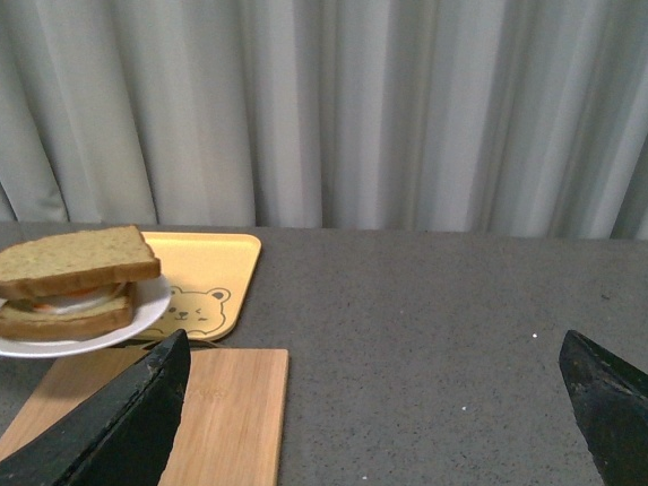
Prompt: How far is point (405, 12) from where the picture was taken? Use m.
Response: 0.592 m

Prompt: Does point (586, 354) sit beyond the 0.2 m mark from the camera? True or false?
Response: false

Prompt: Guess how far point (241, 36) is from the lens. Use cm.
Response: 61.4 cm

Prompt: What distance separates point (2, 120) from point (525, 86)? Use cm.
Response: 75.7 cm

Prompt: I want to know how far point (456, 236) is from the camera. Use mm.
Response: 716 mm

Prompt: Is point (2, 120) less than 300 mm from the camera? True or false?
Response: false

